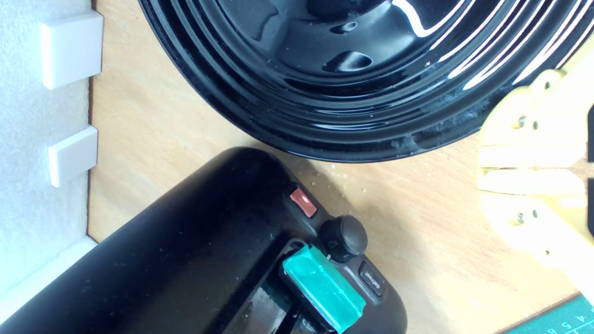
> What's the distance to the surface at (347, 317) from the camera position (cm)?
Roughly 20.6 cm.
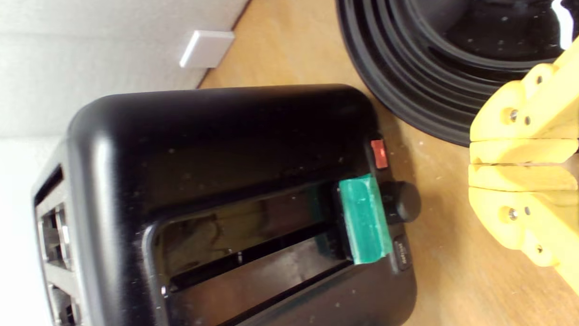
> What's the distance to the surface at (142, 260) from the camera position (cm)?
Roughly 16.4 cm.
